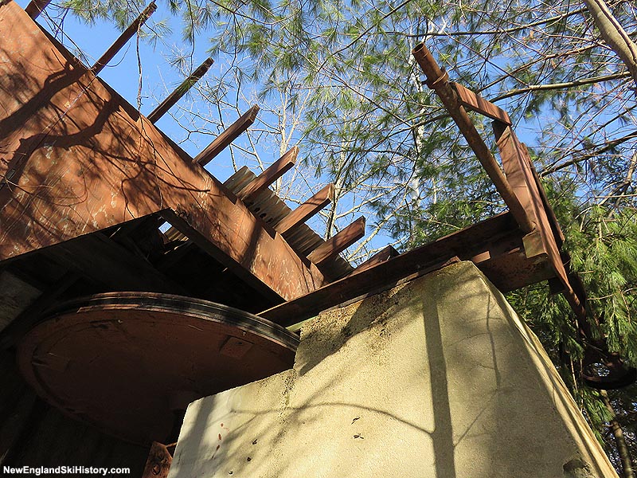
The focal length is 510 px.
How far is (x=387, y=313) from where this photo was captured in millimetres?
3117

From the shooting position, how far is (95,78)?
3164 mm

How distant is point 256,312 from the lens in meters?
4.68

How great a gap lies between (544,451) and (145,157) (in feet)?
9.05

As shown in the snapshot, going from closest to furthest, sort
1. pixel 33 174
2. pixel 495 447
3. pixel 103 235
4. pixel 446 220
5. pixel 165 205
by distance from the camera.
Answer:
1. pixel 495 447
2. pixel 33 174
3. pixel 165 205
4. pixel 103 235
5. pixel 446 220

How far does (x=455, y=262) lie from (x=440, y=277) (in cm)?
13

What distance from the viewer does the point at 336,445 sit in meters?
2.67

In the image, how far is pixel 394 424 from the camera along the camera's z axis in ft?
8.41

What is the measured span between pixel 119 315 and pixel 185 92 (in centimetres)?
183

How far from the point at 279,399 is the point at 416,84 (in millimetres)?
4261

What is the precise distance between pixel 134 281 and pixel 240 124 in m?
1.57

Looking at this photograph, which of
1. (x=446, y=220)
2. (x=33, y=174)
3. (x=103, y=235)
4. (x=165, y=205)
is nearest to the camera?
(x=33, y=174)

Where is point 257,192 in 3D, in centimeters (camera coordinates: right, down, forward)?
(-47, -36, 394)

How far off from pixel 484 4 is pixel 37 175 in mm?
4904

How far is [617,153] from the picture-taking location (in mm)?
5211

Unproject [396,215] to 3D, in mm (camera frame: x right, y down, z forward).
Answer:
(1125, -337, 7285)

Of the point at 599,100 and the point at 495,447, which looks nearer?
the point at 495,447

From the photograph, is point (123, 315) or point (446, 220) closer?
point (123, 315)

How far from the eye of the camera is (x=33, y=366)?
12.5 ft

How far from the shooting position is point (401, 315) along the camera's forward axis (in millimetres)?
3031

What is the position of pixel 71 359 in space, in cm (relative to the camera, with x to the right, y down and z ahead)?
(-182, 89, 374)

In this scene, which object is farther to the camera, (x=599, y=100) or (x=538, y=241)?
(x=599, y=100)

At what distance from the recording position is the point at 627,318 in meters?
3.94
